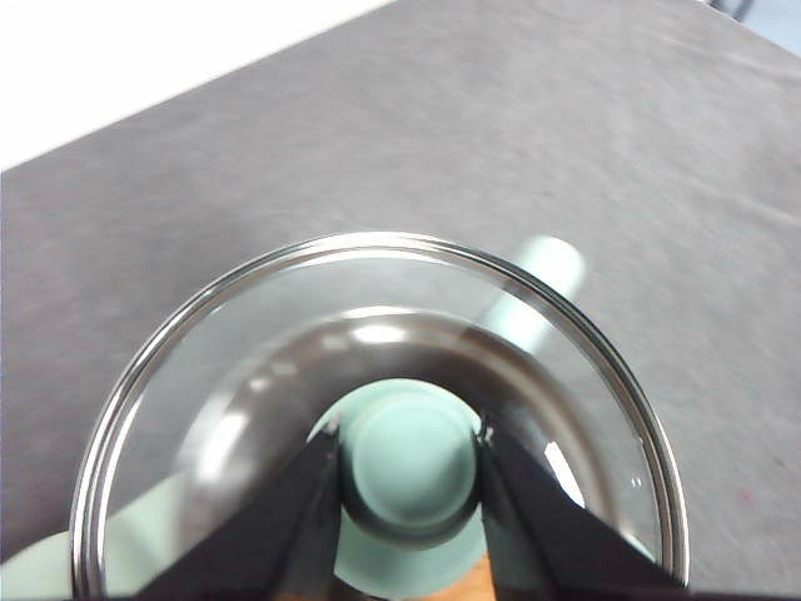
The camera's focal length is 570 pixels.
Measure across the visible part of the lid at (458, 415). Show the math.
Real size ~ 15.1 cm
Endpoints: (100, 415), (655, 415)
Size in the image = 655 - 100 = 555 px
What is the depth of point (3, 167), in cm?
44.7
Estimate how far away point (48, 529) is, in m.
0.314
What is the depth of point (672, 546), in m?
0.149
